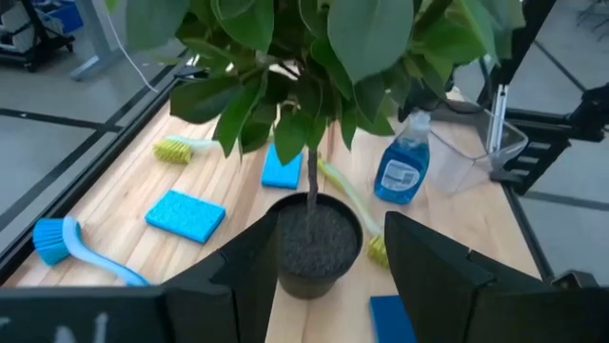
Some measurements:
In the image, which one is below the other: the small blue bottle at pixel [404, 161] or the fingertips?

The fingertips.

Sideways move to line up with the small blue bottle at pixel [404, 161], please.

Right by 5.5 inches.

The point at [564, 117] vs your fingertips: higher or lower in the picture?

Higher.

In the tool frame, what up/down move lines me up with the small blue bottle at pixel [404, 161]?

Down by 3.4 inches.

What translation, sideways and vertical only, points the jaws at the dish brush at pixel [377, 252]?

Right by 3.4 inches, down by 7.7 inches.

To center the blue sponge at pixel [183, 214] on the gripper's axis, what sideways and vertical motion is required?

Left by 7.9 inches, down by 6.4 inches.

